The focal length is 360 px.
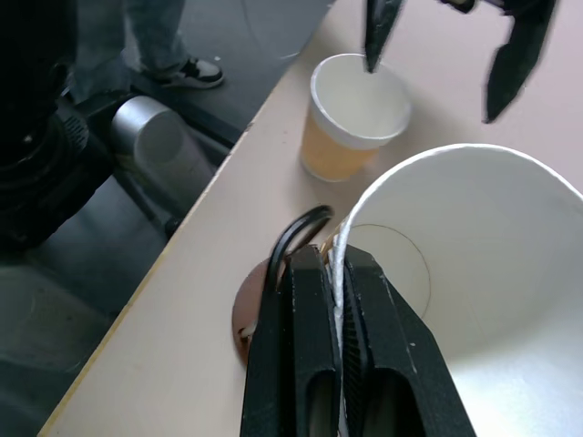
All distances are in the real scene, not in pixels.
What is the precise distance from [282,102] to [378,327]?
0.305m

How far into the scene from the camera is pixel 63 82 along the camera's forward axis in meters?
0.269

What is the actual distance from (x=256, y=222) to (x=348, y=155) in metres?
0.089

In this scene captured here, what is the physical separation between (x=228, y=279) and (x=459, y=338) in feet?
0.573

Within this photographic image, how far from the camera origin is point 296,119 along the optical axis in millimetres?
333

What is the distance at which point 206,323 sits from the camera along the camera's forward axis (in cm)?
25.8

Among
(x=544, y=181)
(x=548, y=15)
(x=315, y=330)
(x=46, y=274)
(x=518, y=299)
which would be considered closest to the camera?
(x=315, y=330)

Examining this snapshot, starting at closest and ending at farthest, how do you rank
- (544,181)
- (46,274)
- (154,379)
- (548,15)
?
(544,181), (548,15), (154,379), (46,274)

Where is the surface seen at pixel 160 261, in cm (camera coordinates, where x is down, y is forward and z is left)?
(3.0, 26.7, 9.3)

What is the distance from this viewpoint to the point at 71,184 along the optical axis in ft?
1.126

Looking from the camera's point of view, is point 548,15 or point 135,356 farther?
point 135,356

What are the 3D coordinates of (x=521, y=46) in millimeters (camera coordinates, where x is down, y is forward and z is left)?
(-95, 196, -127)

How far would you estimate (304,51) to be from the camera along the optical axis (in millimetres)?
366

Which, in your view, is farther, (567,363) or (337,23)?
(337,23)

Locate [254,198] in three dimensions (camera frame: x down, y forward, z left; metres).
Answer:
(-0.018, 0.298, 0.027)

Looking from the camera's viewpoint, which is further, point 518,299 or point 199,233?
point 199,233

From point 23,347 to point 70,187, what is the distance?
163mm

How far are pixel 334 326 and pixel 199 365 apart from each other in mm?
212

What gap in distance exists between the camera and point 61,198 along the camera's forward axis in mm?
339

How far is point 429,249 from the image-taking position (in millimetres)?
141

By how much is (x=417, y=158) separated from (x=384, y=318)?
0.040 meters

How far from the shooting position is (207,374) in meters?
0.247

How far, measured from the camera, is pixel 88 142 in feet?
1.151
